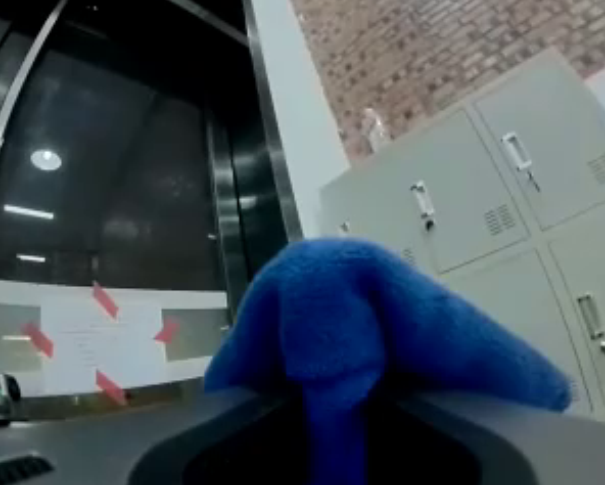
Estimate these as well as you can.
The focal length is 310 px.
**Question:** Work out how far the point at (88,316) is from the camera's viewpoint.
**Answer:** approximately 26.4 inches

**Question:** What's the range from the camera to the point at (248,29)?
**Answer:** approximately 51.3 inches

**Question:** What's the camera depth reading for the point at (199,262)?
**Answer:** approximately 37.4 inches

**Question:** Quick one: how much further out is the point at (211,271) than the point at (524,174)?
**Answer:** approximately 12.9 inches

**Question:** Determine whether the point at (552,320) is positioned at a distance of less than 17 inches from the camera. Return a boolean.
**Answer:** false

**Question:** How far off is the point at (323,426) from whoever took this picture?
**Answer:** approximately 3.3 inches

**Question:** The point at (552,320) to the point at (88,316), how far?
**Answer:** approximately 42.8 inches

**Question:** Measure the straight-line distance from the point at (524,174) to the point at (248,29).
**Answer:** approximately 53.8 inches

